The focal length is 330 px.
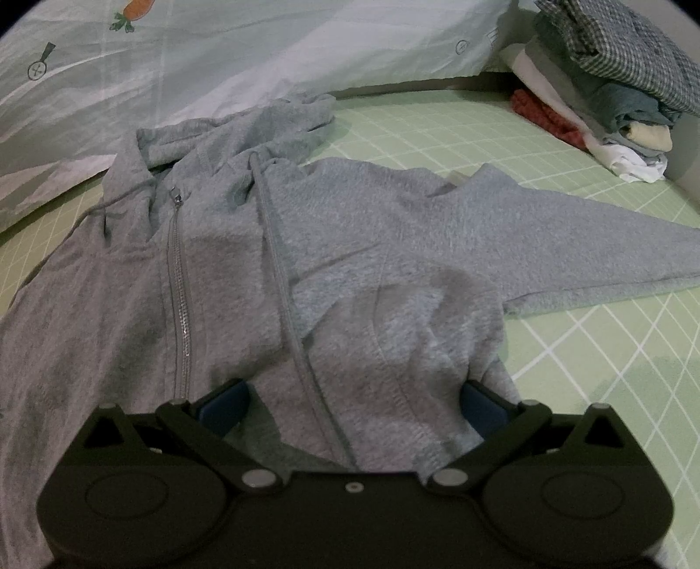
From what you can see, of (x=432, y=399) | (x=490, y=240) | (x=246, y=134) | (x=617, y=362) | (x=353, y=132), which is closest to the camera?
(x=432, y=399)

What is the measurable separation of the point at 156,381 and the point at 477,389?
0.498ft

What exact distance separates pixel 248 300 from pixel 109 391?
0.098 meters

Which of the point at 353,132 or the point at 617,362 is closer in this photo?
the point at 617,362

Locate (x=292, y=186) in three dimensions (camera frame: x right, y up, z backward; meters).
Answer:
(-0.049, 0.088, -0.230)

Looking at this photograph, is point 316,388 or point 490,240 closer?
point 316,388

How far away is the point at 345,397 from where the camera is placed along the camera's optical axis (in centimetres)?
13.6

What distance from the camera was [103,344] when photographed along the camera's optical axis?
154 millimetres

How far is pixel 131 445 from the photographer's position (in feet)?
0.185

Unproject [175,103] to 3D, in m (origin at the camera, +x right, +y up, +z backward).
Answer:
(-0.221, 0.243, -0.296)

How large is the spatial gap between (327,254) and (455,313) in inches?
3.52

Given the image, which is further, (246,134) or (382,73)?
(382,73)

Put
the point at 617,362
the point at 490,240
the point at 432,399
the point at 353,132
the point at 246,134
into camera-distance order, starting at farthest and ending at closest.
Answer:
1. the point at 353,132
2. the point at 246,134
3. the point at 490,240
4. the point at 617,362
5. the point at 432,399

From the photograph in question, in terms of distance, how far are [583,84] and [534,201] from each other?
293 millimetres

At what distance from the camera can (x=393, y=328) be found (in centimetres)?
14.3

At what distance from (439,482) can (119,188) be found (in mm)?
329

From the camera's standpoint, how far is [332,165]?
0.250 meters

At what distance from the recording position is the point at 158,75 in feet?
0.838

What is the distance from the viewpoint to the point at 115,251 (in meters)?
0.201

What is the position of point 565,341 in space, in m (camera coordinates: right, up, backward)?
(0.129, -0.023, -0.173)

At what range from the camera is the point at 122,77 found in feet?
0.750

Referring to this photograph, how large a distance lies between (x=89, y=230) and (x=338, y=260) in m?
0.237

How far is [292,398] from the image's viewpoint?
0.456 feet
